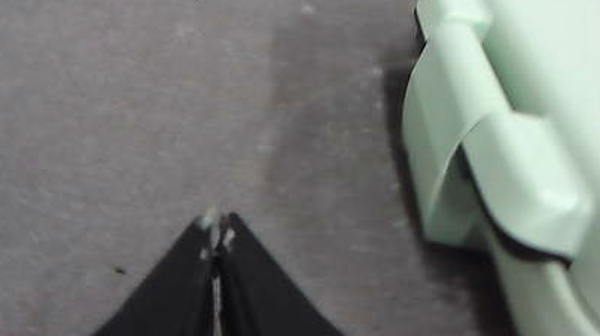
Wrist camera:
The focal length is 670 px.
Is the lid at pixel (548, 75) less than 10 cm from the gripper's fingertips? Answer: No.
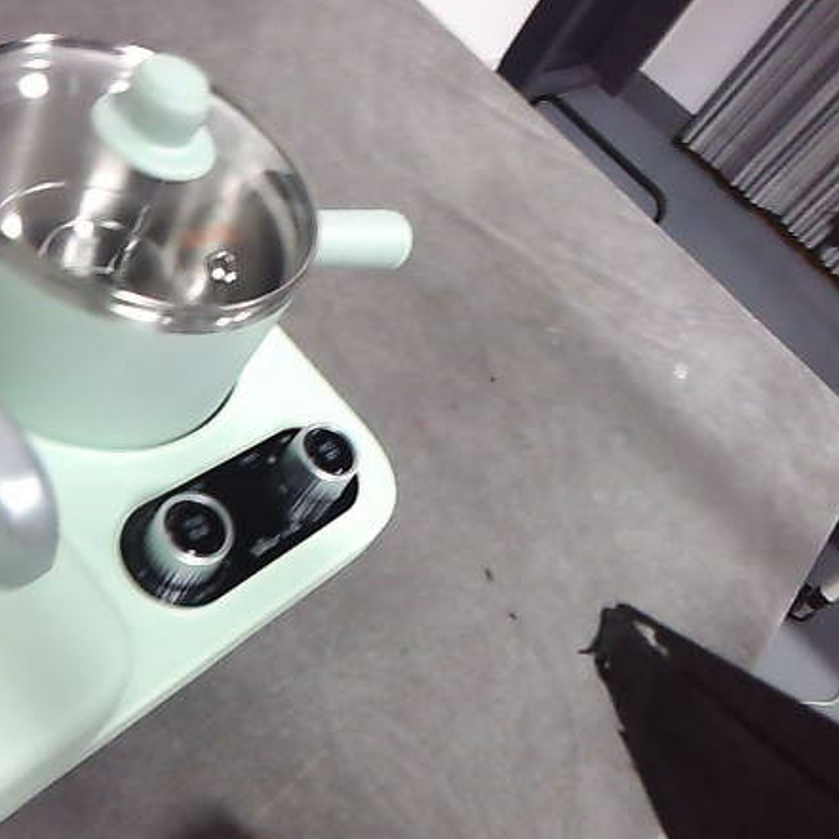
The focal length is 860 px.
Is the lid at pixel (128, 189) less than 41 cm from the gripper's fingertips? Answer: Yes.
